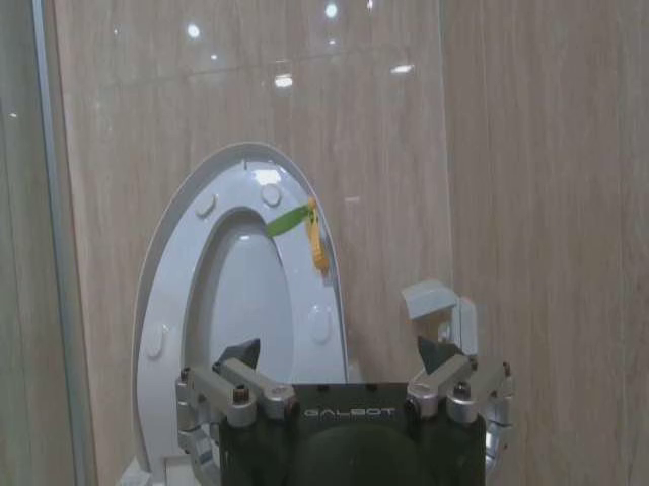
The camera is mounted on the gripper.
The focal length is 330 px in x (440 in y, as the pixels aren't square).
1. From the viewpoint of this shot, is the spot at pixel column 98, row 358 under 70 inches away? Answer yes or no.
Yes.
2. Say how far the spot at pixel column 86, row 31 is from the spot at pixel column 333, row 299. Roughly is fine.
Around 37 inches.
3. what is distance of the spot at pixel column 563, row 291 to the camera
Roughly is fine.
Around 17 inches.
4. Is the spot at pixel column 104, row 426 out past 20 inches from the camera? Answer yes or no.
Yes.
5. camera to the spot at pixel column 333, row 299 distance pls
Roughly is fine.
Around 22 inches.
